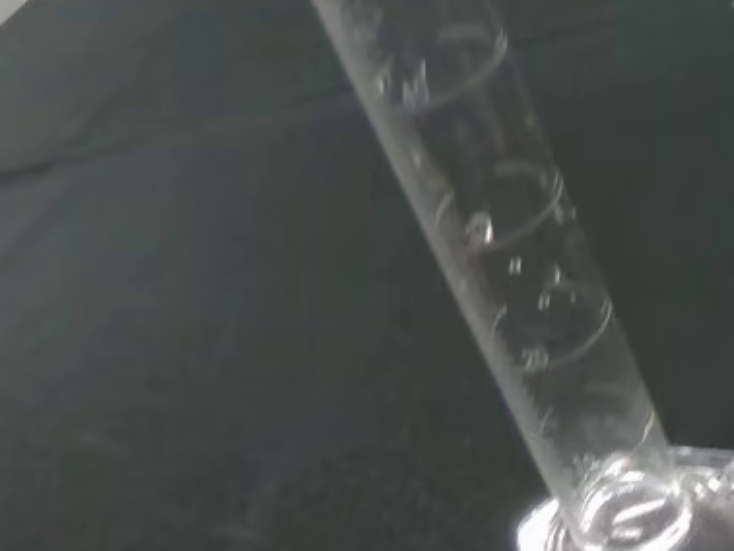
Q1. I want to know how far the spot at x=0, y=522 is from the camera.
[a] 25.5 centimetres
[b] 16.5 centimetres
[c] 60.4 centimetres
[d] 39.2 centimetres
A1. [d]

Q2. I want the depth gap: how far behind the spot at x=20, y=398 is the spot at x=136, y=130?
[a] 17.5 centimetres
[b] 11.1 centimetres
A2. [a]

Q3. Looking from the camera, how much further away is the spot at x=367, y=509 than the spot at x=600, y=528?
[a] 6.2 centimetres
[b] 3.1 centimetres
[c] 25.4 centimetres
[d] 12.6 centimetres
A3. [a]

